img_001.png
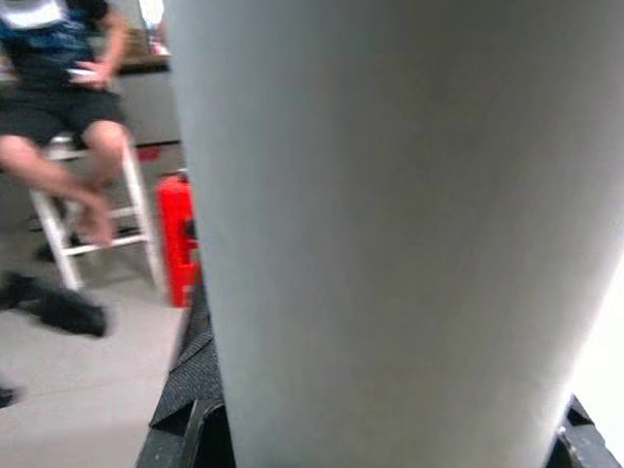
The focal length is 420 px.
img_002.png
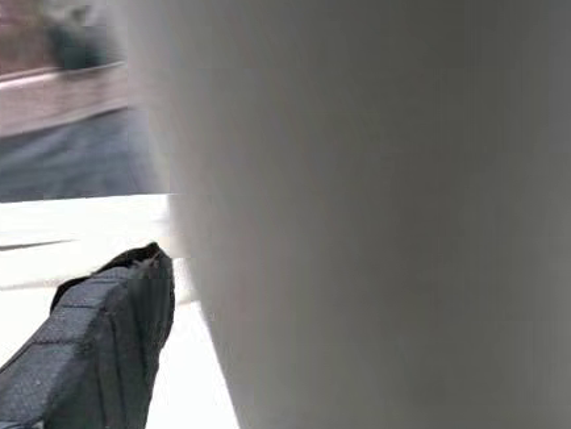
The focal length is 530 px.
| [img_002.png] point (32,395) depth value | 6.1 cm |
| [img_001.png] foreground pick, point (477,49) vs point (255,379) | Point (477,49) |
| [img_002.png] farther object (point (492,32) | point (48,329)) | Point (48,329) |
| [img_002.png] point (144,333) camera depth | 8.7 cm |
